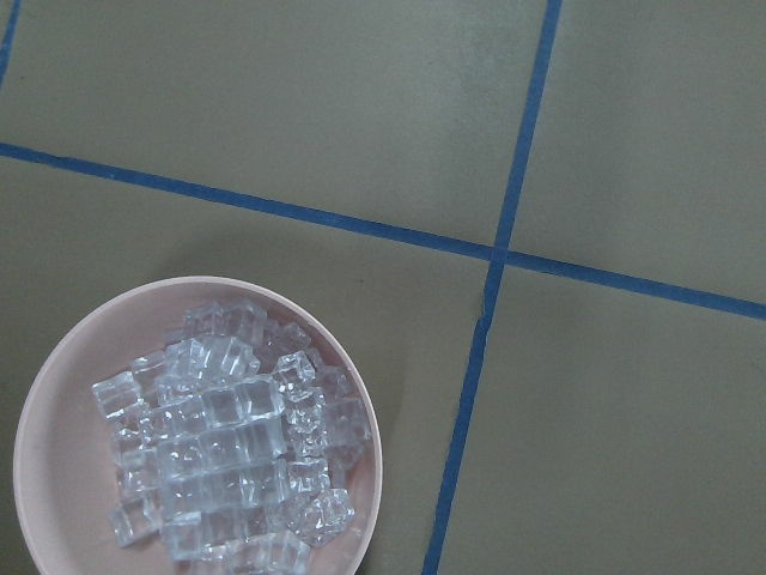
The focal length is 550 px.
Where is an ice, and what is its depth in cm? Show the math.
Pixel: (117, 392)
Opposite edges: (110, 377), (124, 409)
Size in pixels = sqrt((124 - 110)^2 + (409 - 377)^2) = 35 px
Physical size ≈ 2.2 cm
Depth = focal length * physical size / size in pixels = 550 * 2.2 / 35 = 34.6 cm
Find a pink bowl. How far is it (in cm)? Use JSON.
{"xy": [65, 488], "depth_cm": 32.7}
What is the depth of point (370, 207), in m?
0.395
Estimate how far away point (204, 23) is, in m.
0.418
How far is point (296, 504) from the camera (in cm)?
33.0
